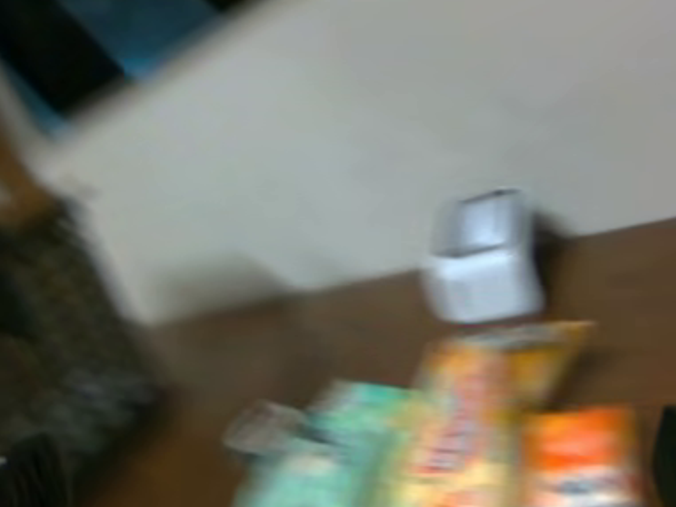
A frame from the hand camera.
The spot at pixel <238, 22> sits 68.8 cm from the camera.
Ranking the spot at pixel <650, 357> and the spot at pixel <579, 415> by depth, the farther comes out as the spot at pixel <650, 357>.
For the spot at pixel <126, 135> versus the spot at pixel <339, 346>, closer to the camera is the spot at pixel <339, 346>.
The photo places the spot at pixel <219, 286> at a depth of 94.0 cm.
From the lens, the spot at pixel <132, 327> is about 64.5 cm away.
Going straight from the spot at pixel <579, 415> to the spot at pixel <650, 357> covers 9.9 cm.
